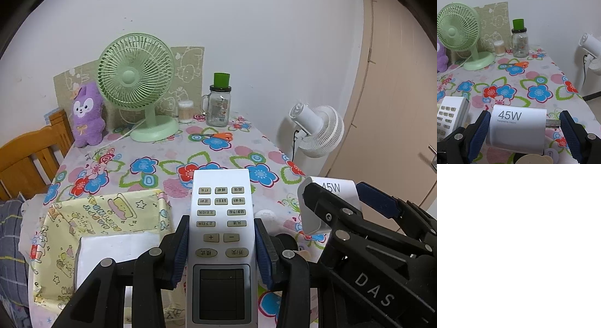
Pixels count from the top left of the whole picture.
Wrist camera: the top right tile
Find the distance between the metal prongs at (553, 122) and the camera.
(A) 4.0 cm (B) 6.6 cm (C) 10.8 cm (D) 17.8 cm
C
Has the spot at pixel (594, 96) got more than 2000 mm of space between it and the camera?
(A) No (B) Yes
A
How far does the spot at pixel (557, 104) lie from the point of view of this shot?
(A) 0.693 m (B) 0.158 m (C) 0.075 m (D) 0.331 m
D
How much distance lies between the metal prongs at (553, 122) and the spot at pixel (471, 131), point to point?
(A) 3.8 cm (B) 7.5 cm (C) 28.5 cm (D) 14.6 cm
B
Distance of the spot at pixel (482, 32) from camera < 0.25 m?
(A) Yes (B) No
B
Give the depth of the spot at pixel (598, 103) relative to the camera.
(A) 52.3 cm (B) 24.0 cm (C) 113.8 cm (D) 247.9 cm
C
